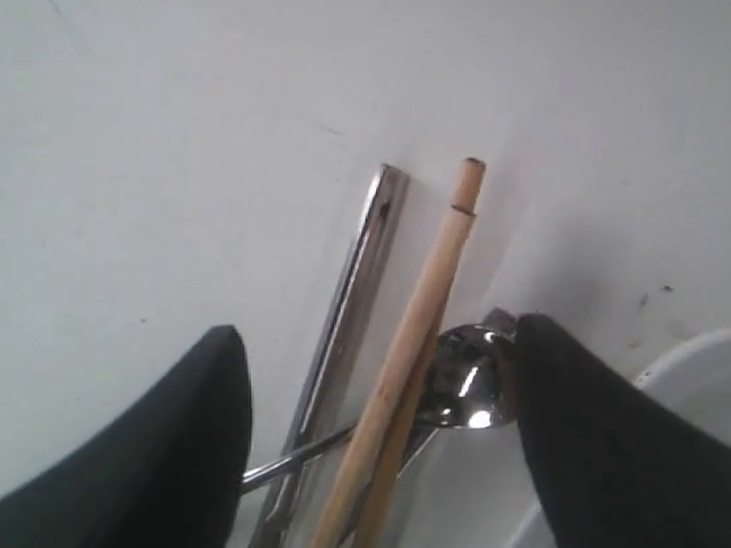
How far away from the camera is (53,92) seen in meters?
0.21

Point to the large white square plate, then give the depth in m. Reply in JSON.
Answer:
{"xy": [718, 371], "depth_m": 0.190}

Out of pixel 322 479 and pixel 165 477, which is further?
pixel 322 479

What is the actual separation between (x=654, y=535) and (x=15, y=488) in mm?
197

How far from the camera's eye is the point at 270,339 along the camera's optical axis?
20.2 cm

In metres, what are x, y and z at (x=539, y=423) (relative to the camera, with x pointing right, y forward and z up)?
(0.025, 0.095, -0.021)

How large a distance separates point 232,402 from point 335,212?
10.2cm

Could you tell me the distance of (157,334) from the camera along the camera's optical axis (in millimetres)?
204

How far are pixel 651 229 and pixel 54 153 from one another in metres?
0.19

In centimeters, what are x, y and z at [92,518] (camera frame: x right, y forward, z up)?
(-2.8, 6.9, -2.5)

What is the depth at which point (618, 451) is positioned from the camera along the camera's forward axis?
8.3cm

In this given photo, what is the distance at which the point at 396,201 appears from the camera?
0.658ft

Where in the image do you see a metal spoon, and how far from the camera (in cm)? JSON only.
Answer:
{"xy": [471, 383], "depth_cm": 18.6}

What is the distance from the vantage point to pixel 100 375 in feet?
0.67

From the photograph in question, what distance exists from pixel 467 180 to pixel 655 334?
0.07 meters

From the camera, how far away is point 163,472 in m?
0.08

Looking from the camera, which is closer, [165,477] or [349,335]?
[165,477]

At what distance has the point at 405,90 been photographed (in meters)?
0.20
